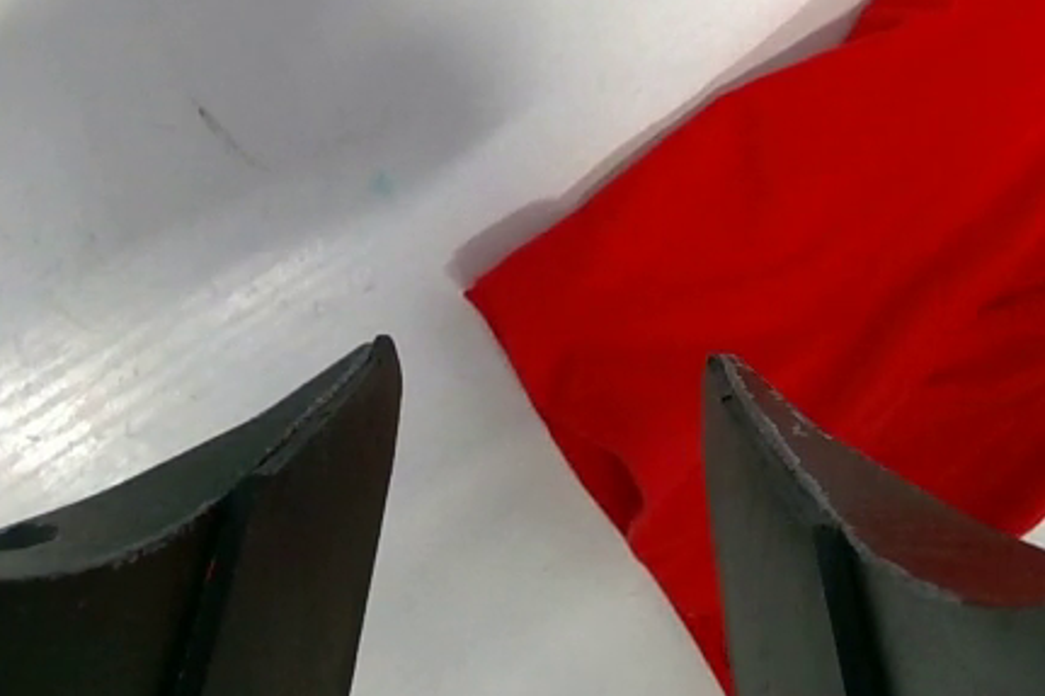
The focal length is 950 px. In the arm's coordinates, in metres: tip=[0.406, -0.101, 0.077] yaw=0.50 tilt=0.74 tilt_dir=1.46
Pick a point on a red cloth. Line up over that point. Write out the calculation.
Red cloth: pixel (980, 229)
Where the gripper would land: (416, 258)
Offset right in the image ~ 0.173 m
Offset up in the image ~ -0.013 m (measured parallel to the ground, though from here the point appears above the landing spot)
Image right, in the arm's axes = (cos(yaw), sin(yaw)) = (cos(0.50), sin(0.50)) = (0.878, 0.479)
Image up, in the arm's axes = (-sin(yaw), cos(yaw)) = (-0.479, 0.878)
Move = offset right * image right + offset up * image up = 0.173 * (0.878, 0.479) + (-0.013) * (-0.479, 0.878) = (0.158, 0.071) m
Target = tip + move = (0.406, -0.101) + (0.158, 0.071) = (0.564, -0.030) m
Length of the move = sqrt(0.158**2 + 0.071**2) = 0.173 m
Already lined up (within 0.02 m)? 0.173 >= 0.02, so no
